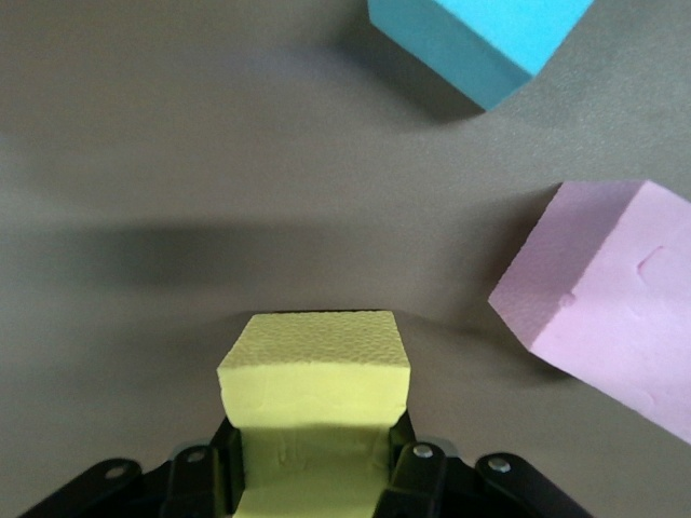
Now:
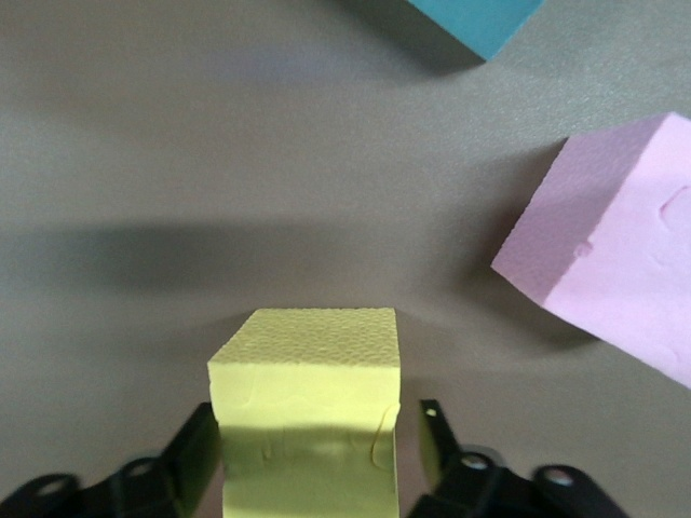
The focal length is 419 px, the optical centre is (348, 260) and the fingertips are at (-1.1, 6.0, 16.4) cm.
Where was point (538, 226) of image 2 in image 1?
[530, 268]
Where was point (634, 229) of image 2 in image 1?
[614, 283]
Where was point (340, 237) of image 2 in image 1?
[343, 254]
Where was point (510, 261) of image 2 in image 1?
[504, 299]
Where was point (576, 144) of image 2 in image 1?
[568, 191]
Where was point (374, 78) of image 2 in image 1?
[380, 124]
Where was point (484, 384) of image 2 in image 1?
[480, 409]
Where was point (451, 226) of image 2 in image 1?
[451, 261]
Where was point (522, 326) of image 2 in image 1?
[516, 357]
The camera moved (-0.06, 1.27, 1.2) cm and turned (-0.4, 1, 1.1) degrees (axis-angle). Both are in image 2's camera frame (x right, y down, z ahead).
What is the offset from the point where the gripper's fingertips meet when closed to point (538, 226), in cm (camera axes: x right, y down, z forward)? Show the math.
In image 1: (530, 268)
Lens distortion: small
With the camera's turn undone = (530, 268) rotated by (0.4, -1, -1.1) degrees = (521, 262)
Disparity in y = 262 - 226 = 36 px
Pixels from centre = 262 - 260 = 2 px
Depth = (focal length × move down - pixels from centre × move ahead) / disparity = (419 × 1.27 - 2 × 1.2) / 36 = (532.13 - 2.4) / 36 = 529.73 / 36 = 14.7 cm
Right of the camera = (x - centre x) × depth / focal length = (538 - 348) × 14.7 / 419 = 6.7 cm
Down from the camera = (y - centre y) × depth / focal length = (226 - 260) × 14.7 / 419 = -1.2 cm
From the fingertips = (right, down, depth) - fingertips = (6.7, -1.2, 14.7) - (-1.1, 6.0, 16.4) = (7.8, -7.2, -1.7) cm
Is that point where the fingertips would close? no
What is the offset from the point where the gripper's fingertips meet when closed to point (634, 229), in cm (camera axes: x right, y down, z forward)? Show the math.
In image 1: (614, 283)
Lens distortion: small
With the camera's turn undone = (614, 283) rotated by (0.4, -1, -1.1) degrees = (604, 275)
Disparity in y = 275 - 229 = 46 px
Pixels from centre = 275 - 260 = 15 px
Depth = (focal length × move down - pixels from centre × move ahead) / disparity = (419 × 1.27 - 15 × 1.2) / 46 = (532.13 - 18) / 46 = 514.13 / 46 = 11.2 cm
Right of the camera = (x - centre x) × depth / focal length = (634 - 348) × 11.2 / 419 = 7.6 cm
Down from the camera = (y - centre y) × depth / focal length = (229 - 260) × 11.2 / 419 = -0.8 cm
From the fingertips = (right, down, depth) - fingertips = (7.6, -0.8, 11.2) - (-1.1, 6.0, 16.4) = (8.7, -6.8, -5.2) cm
Is that point where the fingertips would close? no
